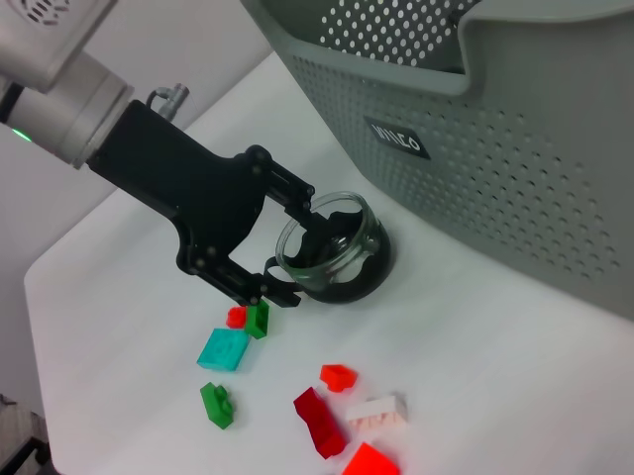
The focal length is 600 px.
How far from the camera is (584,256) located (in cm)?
27.7

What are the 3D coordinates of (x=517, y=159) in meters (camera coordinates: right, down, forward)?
(0.082, -0.034, 0.255)

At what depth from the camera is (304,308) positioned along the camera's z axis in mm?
441

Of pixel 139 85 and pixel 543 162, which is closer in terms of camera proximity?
pixel 543 162

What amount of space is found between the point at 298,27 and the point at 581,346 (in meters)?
0.304

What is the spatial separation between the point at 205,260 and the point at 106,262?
14.98 inches

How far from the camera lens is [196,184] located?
327mm

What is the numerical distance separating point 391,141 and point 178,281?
0.293 meters

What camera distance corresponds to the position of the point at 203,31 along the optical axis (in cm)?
78.3

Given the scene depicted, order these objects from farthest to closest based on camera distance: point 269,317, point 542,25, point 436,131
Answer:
point 269,317 > point 436,131 > point 542,25

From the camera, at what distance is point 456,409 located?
321mm

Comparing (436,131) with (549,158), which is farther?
(436,131)

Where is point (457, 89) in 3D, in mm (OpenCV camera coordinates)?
(52, -59, 235)

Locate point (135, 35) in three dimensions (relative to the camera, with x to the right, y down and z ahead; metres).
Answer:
(-0.232, -0.254, 0.746)

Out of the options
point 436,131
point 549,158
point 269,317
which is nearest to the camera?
point 549,158

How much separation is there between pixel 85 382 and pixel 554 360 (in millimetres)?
405

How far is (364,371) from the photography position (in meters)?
0.371

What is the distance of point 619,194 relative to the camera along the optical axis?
0.223m

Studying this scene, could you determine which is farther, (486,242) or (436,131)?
(486,242)

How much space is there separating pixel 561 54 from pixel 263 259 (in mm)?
355

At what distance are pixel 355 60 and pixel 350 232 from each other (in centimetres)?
13.6

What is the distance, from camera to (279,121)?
0.673m

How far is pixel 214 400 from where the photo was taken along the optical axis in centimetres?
40.8
